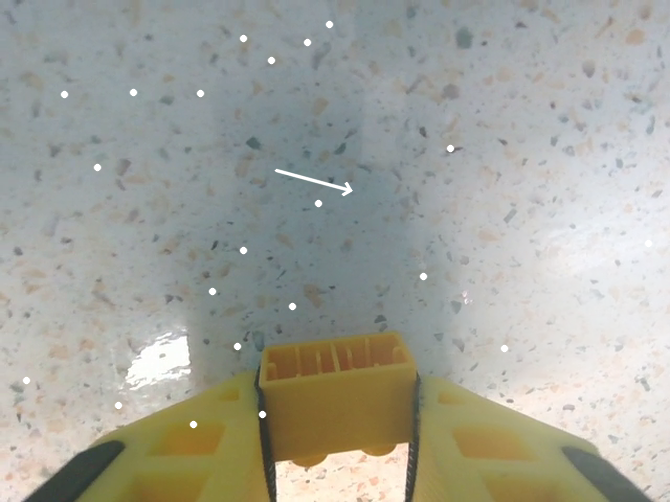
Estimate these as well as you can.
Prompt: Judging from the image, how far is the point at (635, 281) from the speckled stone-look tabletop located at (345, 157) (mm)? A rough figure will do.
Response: 78 mm

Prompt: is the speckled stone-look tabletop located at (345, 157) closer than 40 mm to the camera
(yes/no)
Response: No

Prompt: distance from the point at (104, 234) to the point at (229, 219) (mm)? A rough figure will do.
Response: 26 mm

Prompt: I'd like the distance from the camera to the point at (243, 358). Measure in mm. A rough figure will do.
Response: 94 mm

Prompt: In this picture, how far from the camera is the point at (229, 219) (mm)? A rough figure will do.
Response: 85 mm

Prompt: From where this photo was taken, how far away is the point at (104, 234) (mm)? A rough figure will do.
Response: 83 mm

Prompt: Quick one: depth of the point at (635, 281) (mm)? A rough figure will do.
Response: 100 mm

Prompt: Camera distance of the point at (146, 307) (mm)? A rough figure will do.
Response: 88 mm

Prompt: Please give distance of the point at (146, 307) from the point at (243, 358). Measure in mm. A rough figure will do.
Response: 24 mm

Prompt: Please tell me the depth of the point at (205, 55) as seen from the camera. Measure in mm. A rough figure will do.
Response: 76 mm

